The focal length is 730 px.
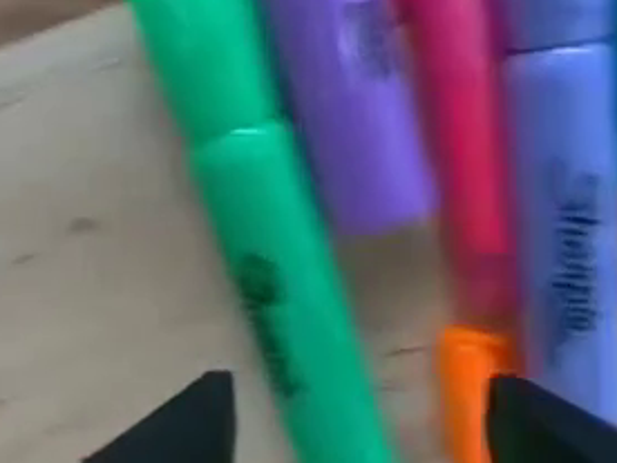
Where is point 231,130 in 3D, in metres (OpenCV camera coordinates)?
(-0.012, -0.015, 0.110)

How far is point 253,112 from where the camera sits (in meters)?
0.11

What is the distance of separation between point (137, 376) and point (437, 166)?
0.217ft

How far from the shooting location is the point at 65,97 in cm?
12.0

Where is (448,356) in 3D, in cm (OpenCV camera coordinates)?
(2.6, 2.4, 13.4)

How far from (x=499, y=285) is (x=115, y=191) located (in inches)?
2.72

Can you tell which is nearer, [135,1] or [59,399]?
[135,1]

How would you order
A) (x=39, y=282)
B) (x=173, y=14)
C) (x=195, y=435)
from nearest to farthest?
(x=195, y=435)
(x=173, y=14)
(x=39, y=282)

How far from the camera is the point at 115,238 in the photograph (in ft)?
0.41

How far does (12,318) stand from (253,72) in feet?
0.20

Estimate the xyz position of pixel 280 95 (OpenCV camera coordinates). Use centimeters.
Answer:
(-0.4, -2.1, 11.4)

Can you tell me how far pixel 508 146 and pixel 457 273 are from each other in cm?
2.6

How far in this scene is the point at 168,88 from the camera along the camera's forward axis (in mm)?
112

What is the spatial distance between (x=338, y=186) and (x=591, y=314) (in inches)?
1.91

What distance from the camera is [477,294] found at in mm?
132

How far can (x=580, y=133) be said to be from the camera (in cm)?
11.6

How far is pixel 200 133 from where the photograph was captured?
0.11 meters

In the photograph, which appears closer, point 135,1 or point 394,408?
point 135,1

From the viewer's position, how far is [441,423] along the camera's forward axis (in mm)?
142

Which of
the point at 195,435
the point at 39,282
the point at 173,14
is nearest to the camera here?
the point at 195,435

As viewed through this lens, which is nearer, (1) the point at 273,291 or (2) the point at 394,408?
(1) the point at 273,291

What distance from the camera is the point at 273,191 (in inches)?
4.41

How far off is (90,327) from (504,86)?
82 mm
